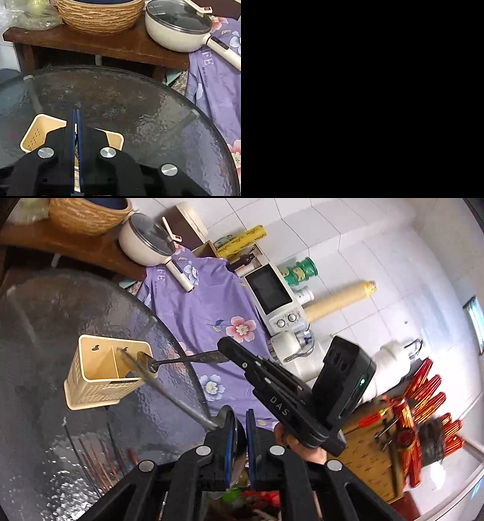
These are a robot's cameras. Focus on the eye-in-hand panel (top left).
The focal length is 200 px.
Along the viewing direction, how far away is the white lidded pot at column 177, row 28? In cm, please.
approx. 65.0 cm

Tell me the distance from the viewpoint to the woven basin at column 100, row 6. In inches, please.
approx. 25.5 in

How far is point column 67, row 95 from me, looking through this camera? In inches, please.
approx. 21.7 in

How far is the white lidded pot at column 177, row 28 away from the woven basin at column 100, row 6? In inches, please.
approx. 11.4 in

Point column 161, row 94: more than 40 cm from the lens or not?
yes

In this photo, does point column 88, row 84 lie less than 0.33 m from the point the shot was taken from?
no

